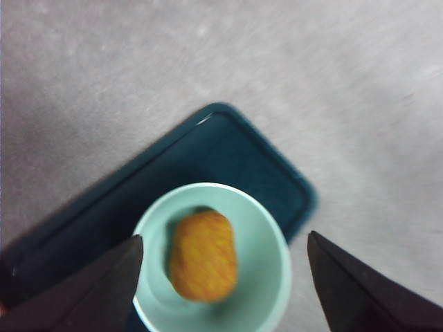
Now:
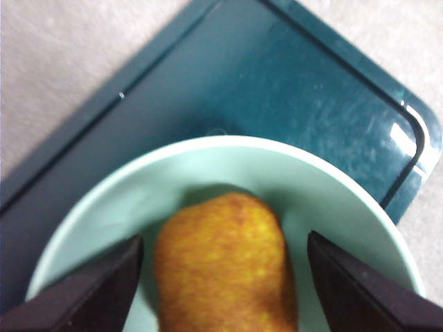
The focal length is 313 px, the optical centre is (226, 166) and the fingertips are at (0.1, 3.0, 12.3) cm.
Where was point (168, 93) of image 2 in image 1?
[180, 158]
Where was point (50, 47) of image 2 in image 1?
[118, 126]
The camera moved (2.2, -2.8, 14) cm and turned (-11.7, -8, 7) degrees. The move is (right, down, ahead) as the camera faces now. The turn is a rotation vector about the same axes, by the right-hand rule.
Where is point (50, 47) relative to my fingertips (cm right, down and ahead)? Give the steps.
In image 1: (118, 126)
Lens distortion: small
Corrected for the turn = (118, 126) rotated by (11.7, 8, -7) degrees = (153, 73)
Shift in x = 153 − 50 = 103 px
Pixels from centre = 153 − 226 = -73 px
Depth = (focal length × move right − pixels from centre × move ahead) ÷ shift = (313 × 2.2 − (-73) × 14) ÷ 103 = (688.6 − (-1022)) ÷ 103 = 1710.6 ÷ 103 = 16.6 cm
Right of the camera = (x − centre x) × depth ÷ focal length = (50 − 226) × 16.6 ÷ 313 = -9.3 cm
Down from the camera = (y − centre y) × depth ÷ focal length = (47 − 166) × 16.6 ÷ 313 = -6.3 cm
From the fingertips = (right, down, depth) − fingertips = (-9.3, -6.3, 16.6) − (0.1, 3.0, 12.3) = (-9.4, -9.3, 4.3) cm
Between the fingers? no
